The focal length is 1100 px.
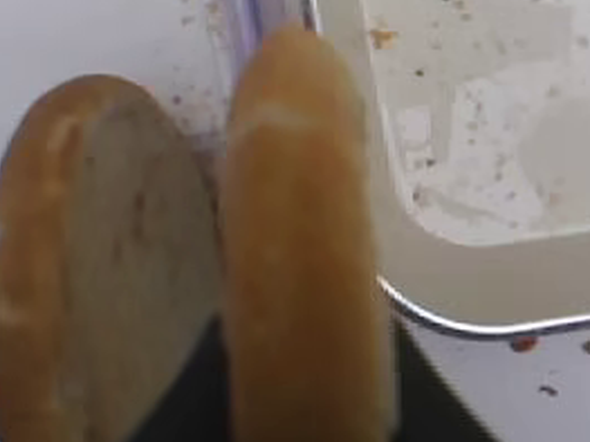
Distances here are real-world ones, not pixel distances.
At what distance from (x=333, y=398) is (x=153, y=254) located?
117mm

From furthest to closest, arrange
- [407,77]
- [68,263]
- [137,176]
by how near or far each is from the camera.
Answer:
[407,77] → [137,176] → [68,263]

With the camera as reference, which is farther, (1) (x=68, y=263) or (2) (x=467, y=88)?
(2) (x=467, y=88)

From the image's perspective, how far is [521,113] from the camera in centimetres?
22.7

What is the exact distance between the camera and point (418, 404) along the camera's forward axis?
0.316 ft

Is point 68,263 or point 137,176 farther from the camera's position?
point 137,176

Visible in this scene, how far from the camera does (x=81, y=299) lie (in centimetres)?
16.0

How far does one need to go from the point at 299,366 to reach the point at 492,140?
0.152 m

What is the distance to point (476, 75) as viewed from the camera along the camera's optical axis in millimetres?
225

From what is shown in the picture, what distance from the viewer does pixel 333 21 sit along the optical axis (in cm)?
22.1

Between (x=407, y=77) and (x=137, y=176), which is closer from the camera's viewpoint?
(x=137, y=176)

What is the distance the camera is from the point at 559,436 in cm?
25.4

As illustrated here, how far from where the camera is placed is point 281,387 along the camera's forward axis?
8.5 centimetres

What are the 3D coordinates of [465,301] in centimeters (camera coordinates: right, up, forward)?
(3.4, -1.6, 22.2)

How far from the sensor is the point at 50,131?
0.165 m

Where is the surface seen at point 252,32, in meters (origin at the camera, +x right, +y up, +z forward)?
(-0.009, 0.039, 0.225)

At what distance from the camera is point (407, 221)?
23.4cm

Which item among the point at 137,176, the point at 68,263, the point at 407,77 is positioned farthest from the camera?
the point at 407,77

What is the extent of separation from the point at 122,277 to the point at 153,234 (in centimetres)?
2.0

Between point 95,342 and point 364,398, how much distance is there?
8.3 centimetres

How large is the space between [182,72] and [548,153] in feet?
0.258

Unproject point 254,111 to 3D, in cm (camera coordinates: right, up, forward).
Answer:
(-0.4, 1.0, 9.6)

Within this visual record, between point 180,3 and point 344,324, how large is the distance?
0.151 m
